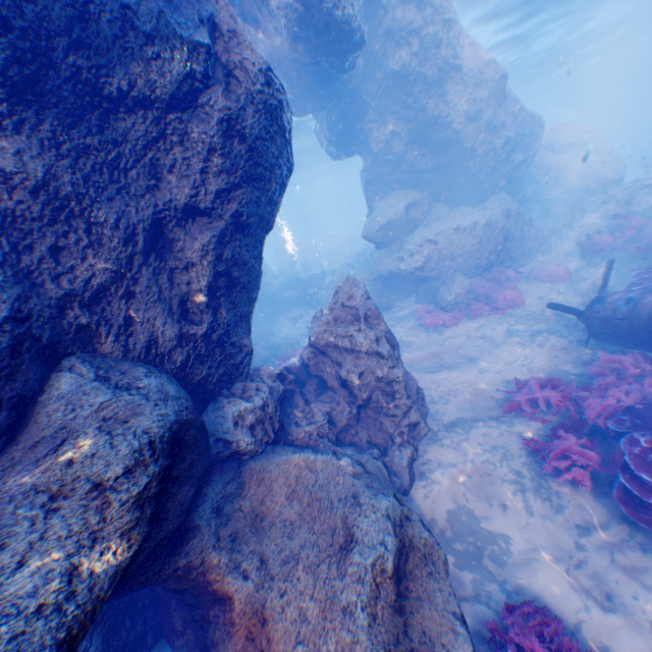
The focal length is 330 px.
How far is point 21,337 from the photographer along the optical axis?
331 centimetres

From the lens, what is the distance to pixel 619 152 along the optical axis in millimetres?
38250

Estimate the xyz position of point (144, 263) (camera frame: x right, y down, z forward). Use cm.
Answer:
(-259, -89, 464)

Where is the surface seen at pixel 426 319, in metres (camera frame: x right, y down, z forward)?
(4.03, -0.27, 13.08)

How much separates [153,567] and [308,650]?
6.21 ft

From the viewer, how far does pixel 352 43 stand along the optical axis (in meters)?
9.33

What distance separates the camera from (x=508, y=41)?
22.6m

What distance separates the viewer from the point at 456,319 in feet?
43.3

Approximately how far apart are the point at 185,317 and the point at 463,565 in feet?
20.0

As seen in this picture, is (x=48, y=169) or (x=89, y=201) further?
(x=89, y=201)

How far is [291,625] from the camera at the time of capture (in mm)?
3660

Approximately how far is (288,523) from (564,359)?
8.91 m

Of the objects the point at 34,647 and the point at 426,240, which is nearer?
the point at 34,647

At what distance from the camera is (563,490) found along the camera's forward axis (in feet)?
19.9

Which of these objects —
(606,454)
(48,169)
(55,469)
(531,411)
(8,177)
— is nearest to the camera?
(55,469)

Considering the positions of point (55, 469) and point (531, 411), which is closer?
point (55, 469)

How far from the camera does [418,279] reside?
15312mm

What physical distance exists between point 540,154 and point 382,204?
39.3ft

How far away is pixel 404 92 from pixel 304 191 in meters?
46.2

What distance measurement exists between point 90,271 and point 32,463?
2285 millimetres

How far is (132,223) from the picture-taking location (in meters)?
4.52

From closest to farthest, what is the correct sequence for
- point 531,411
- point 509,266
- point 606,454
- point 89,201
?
point 89,201
point 606,454
point 531,411
point 509,266

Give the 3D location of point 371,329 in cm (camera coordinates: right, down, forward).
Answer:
(99, 8, 712)
